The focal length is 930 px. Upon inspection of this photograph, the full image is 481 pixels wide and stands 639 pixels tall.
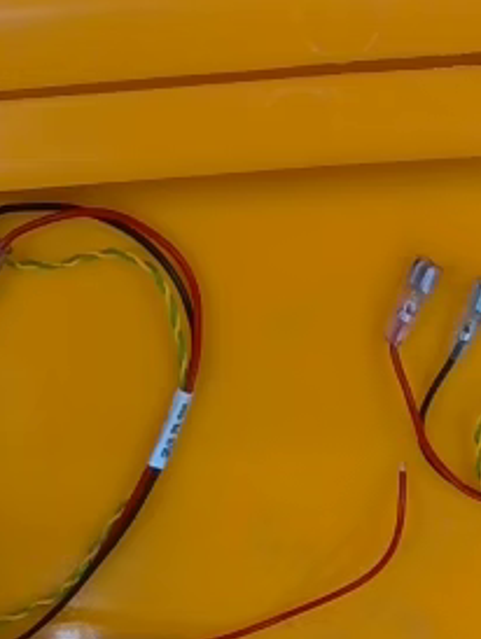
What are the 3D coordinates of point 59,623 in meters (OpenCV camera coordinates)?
(-0.052, 0.089, 0.271)

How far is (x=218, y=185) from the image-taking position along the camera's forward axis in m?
0.226

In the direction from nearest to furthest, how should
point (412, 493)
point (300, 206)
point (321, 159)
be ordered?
1. point (321, 159)
2. point (300, 206)
3. point (412, 493)

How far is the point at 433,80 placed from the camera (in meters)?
0.151

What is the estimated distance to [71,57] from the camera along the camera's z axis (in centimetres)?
15.8

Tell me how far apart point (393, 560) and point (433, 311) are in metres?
0.074

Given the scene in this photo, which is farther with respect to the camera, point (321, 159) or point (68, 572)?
point (68, 572)

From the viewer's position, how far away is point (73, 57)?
0.519 feet

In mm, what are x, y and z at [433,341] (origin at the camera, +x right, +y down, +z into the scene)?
(49, 6, 231)

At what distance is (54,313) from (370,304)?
80 millimetres

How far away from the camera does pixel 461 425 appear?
23.8cm

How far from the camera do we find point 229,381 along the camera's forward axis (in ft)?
0.793

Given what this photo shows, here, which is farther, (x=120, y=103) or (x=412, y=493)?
(x=412, y=493)

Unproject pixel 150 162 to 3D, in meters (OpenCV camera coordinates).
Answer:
(-0.015, -0.027, 0.161)

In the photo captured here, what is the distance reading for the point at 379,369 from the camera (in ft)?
0.774

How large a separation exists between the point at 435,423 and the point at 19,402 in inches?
4.32

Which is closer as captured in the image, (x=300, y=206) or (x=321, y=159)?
(x=321, y=159)

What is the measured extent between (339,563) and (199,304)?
0.084 m

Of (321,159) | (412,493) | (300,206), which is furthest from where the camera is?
(412,493)

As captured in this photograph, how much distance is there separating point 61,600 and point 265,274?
11.4cm

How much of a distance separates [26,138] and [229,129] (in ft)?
0.114

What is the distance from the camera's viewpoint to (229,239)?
0.230m

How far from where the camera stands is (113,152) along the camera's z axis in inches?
6.37
